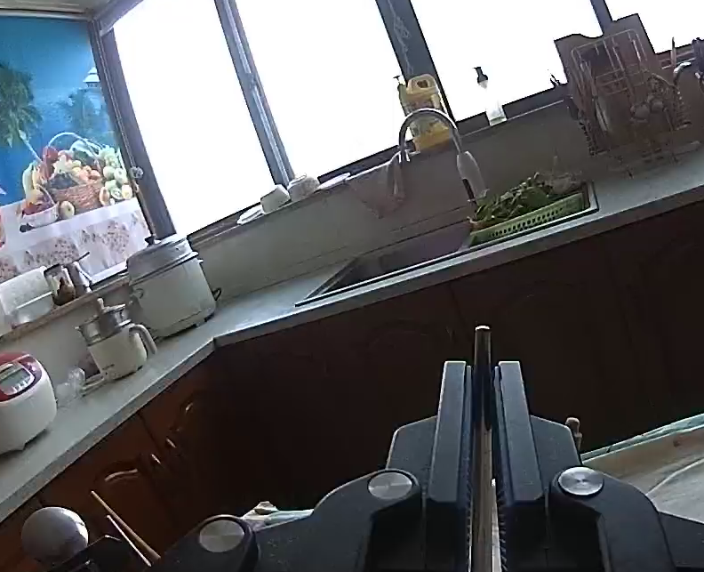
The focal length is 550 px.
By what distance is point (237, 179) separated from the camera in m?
2.23

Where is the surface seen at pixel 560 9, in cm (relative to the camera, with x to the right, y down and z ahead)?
(66.8, -92.9, 156.7)

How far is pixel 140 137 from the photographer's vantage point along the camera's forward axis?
233.3 cm

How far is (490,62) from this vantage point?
1.71 meters

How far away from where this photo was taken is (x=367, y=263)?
174.8 centimetres

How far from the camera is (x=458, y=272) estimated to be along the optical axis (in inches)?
47.02

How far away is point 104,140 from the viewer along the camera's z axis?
2196 mm

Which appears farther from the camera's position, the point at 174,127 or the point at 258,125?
the point at 174,127

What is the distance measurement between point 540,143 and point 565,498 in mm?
1612

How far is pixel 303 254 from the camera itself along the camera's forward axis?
6.497 ft

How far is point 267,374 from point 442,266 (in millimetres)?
598

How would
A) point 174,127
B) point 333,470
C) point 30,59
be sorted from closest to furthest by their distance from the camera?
point 333,470 → point 30,59 → point 174,127

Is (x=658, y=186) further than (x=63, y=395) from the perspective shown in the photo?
No

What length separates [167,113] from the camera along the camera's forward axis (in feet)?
7.43

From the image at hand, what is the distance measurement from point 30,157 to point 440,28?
1619 mm

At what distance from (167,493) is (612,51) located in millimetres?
1605

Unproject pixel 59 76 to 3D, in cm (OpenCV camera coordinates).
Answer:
(-131.0, -83.2, 199.1)
